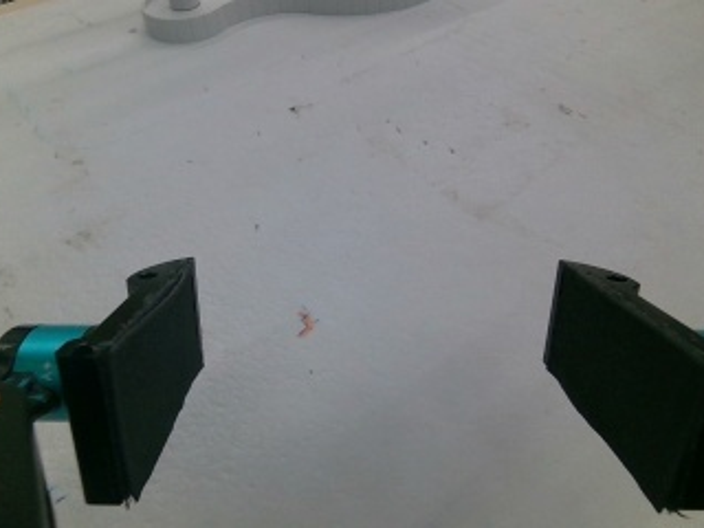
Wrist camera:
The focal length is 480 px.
Q: What's the 3D distance the spot at pixel [247, 416] to the spot at pixel [146, 196]? Measure in centimeters. Digits only.
A: 12.4
Q: Find the distance between the spot at pixel [601, 207] and the spot at pixel [544, 452]. Measure in centimeters. Digits only.
A: 12.4
Q: Find the real distance, not the image one, between the spot at pixel [353, 399] and the spot at pixel [179, 346]. Measure in centimeters. Digits only.
A: 8.0
Q: distance camera the spot at pixel [601, 207]
Measure in centimeters. Digits only.
A: 22.2
Q: Which is further off, the spot at pixel [544, 452] or the spot at pixel [179, 346]?
A: spot at pixel [544, 452]
Q: How far does the spot at pixel [137, 460] lie from the point of view of this shot? Measure in centimeters. Digits only.
A: 7.2
Q: How far off is the spot at pixel [146, 196] from whoever took this picture? Measure in centimeters. Digits only.
A: 22.1
